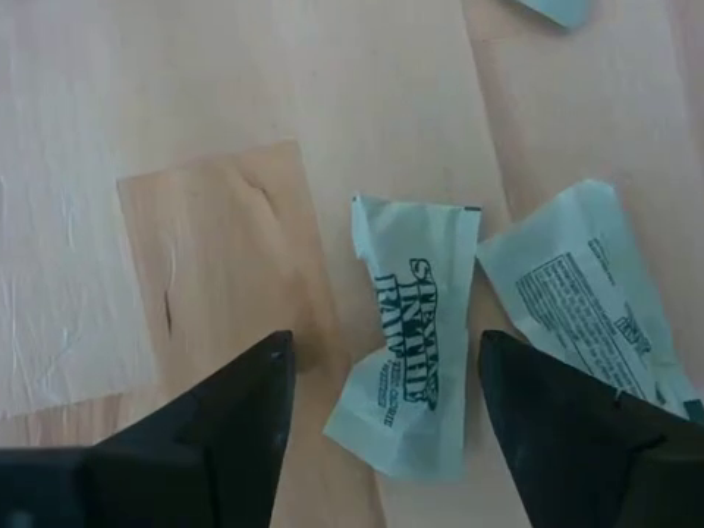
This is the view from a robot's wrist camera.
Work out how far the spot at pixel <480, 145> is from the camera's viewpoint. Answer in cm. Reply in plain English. Approximately 11cm.
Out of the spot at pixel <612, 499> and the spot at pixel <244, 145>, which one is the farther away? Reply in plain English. It would be the spot at pixel <244, 145>.
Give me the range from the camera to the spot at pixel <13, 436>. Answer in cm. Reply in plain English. Maybe 11cm.
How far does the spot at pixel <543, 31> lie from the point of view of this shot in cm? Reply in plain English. The camera is 11cm from the spot at pixel <543, 31>.
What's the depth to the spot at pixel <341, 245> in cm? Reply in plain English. Roughly 11cm from the viewpoint.
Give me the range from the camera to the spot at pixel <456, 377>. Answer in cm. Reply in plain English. It's roughly 11cm from the lens.
